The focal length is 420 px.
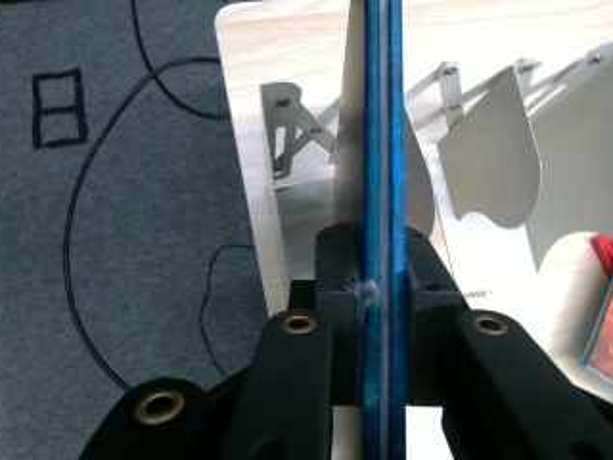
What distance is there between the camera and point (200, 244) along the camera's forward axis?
1001mm

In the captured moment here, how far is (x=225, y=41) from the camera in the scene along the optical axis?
41.8 centimetres

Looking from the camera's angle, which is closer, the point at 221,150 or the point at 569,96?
the point at 569,96

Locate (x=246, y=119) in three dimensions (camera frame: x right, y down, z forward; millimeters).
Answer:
(-57, -105, 401)

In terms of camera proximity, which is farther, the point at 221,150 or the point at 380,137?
the point at 221,150

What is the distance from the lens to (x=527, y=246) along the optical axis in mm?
395

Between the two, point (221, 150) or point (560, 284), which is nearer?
point (560, 284)

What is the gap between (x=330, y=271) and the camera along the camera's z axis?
0.086 m

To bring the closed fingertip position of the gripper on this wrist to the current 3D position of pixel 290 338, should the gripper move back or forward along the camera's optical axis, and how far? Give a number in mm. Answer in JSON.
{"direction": "back", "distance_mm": 45}

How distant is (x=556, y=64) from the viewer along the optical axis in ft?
1.457

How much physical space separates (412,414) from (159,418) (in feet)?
1.132

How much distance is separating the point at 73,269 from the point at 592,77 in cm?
102.3

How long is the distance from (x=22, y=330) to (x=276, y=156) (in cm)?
89.6

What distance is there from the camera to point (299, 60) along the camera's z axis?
420 millimetres

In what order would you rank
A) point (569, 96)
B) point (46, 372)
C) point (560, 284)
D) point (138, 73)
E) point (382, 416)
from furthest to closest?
point (138, 73)
point (46, 372)
point (560, 284)
point (569, 96)
point (382, 416)

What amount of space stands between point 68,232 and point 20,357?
0.283m

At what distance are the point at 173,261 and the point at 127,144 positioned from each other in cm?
31.1

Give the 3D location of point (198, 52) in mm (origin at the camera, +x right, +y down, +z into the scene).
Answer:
(-280, -461, 1097)

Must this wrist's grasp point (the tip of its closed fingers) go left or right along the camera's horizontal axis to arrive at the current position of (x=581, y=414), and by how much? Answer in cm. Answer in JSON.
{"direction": "right", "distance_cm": 1.8}

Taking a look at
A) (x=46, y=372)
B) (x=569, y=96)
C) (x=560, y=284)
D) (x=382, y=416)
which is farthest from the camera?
(x=46, y=372)

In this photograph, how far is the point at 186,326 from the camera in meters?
0.963

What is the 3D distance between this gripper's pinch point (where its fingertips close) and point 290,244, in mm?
266

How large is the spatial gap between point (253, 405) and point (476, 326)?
0.128 feet

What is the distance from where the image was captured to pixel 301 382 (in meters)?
0.058

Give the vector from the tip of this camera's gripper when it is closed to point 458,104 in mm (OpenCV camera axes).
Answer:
(101, -104, 200)

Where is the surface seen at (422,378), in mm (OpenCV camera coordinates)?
(22, 28, 78)

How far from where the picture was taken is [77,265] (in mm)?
973
